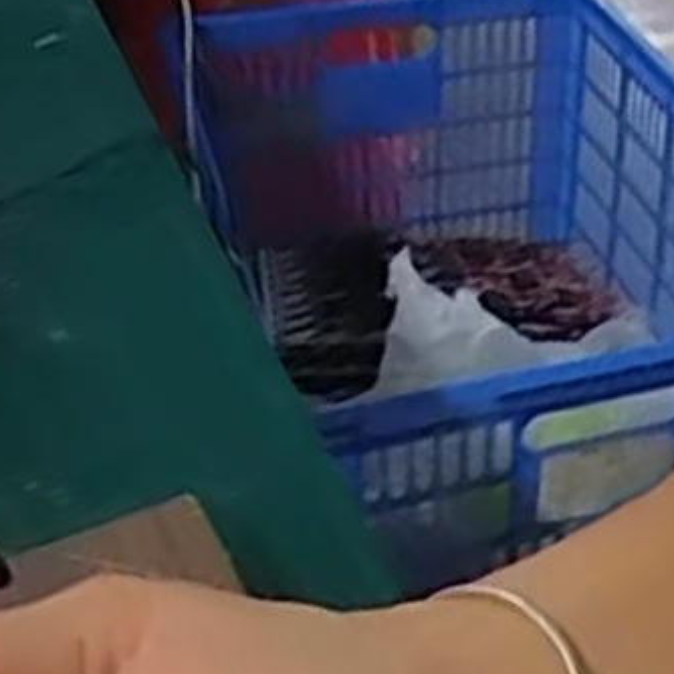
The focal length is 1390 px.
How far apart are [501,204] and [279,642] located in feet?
4.40

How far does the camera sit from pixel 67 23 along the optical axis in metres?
0.70

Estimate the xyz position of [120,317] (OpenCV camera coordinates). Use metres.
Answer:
(-0.076, -0.007, 0.506)

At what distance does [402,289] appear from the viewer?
1116mm

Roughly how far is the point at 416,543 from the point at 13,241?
52.0 centimetres

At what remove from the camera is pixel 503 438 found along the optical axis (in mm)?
964

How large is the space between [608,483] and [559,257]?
554mm

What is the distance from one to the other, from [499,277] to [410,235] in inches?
5.24

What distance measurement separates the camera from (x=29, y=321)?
19.82 inches

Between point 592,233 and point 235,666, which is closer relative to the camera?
point 235,666

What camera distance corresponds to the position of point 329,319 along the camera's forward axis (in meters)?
1.42

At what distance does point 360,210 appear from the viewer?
4.967 feet

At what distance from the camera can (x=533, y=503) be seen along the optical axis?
1.01 m

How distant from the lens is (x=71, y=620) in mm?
259

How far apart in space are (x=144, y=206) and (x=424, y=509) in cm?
47.7

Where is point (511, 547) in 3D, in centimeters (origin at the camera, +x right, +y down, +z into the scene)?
(12.8, 15.3, 101.6)

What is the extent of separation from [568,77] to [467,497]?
65.6 centimetres

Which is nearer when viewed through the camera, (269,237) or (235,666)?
(235,666)

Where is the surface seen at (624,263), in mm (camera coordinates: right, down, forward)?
(306, -78, 1459)

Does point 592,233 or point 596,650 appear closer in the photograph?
point 596,650

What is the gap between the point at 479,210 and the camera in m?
1.58
